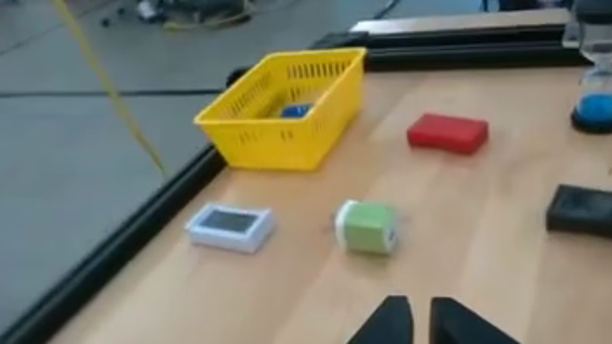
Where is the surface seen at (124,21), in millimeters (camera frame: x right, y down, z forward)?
(-1497, -1243, 4984)

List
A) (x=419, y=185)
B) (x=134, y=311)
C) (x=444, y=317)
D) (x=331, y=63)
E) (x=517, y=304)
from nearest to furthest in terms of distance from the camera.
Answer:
(x=444, y=317), (x=517, y=304), (x=134, y=311), (x=419, y=185), (x=331, y=63)

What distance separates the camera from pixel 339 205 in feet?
1.442

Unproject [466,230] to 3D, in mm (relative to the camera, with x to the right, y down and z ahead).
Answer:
(110, 40, 375)

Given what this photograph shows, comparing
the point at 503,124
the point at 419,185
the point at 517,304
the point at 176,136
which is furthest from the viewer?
the point at 176,136

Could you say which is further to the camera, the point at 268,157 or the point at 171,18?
the point at 171,18

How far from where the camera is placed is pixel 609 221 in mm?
325

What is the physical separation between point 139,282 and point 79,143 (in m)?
2.768

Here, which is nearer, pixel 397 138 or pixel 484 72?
pixel 397 138

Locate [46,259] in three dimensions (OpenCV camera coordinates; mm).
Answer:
(-932, 322, 2111)

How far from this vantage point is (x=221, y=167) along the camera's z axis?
1.762ft

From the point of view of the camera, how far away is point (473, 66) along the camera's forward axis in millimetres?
596

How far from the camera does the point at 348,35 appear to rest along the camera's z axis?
0.723 meters

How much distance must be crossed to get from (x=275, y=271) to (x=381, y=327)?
1.008ft

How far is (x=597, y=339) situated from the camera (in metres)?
0.272

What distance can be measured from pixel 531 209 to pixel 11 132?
3.483m

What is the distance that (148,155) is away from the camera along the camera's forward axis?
104.90 inches

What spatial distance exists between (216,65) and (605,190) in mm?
3306

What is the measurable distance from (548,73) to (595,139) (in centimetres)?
13.5

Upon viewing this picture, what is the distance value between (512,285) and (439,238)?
67 mm

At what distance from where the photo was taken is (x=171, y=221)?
48.3 cm

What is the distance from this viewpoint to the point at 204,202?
49.8cm

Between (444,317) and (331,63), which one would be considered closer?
(444,317)
